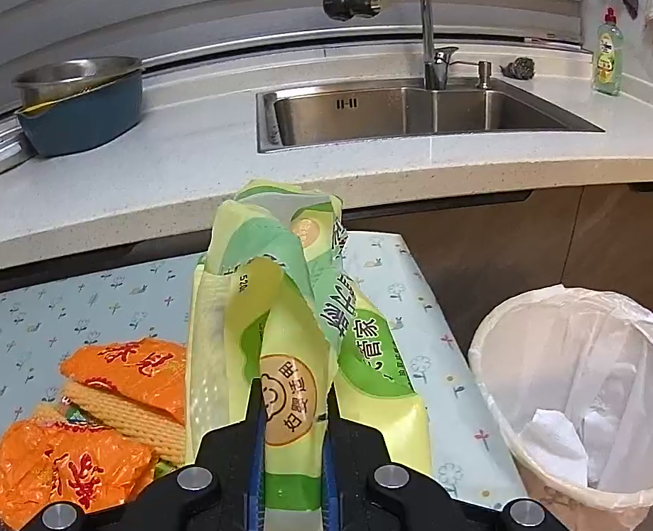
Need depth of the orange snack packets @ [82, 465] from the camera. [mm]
208
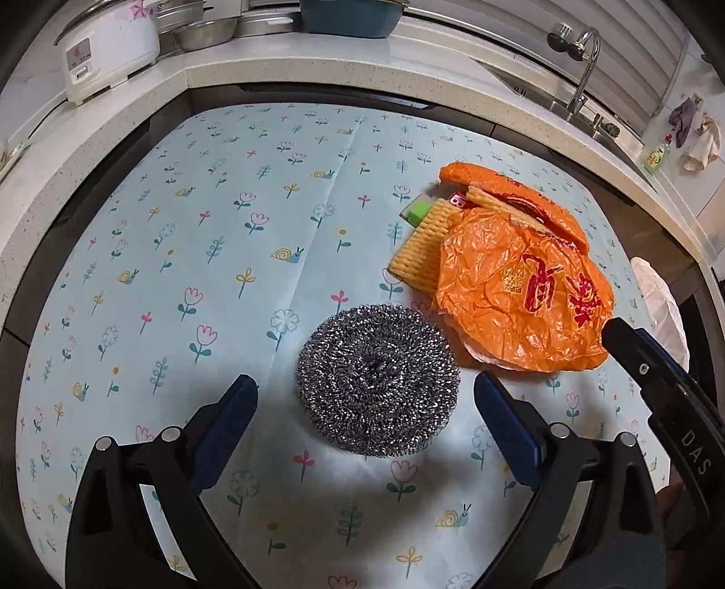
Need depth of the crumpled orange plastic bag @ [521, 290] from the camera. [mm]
144
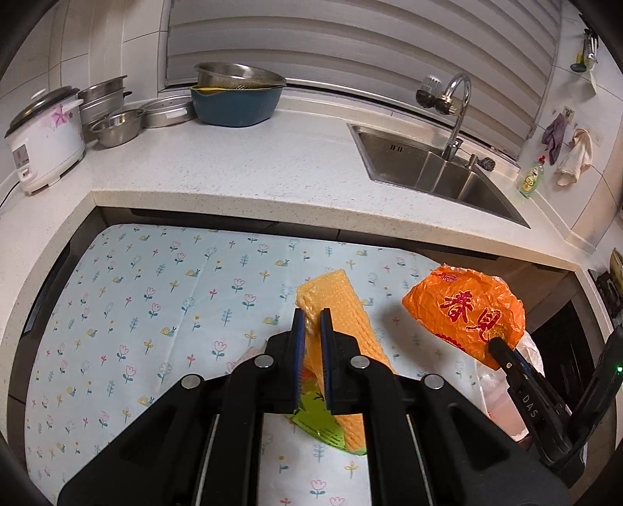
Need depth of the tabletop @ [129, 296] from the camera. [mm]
271
